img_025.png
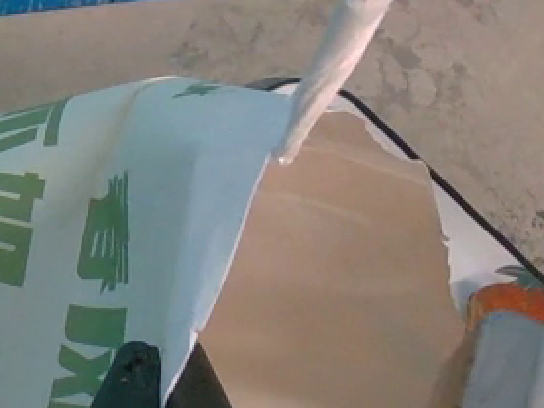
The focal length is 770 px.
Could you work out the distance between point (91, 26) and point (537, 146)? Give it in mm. 338
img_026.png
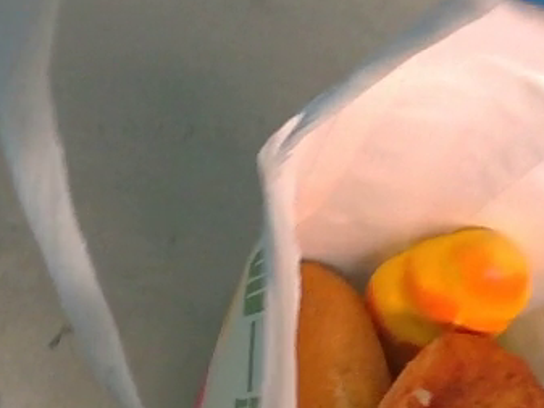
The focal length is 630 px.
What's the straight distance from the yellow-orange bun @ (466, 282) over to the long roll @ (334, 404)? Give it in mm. 71
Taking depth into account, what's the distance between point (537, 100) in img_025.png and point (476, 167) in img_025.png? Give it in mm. 116
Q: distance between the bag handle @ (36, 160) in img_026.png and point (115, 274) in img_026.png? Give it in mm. 87
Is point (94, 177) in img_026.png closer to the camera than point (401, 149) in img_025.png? Yes
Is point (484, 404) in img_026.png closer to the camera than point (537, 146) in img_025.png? Yes
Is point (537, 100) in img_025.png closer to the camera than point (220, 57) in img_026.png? No
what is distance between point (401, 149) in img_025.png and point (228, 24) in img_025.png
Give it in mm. 154
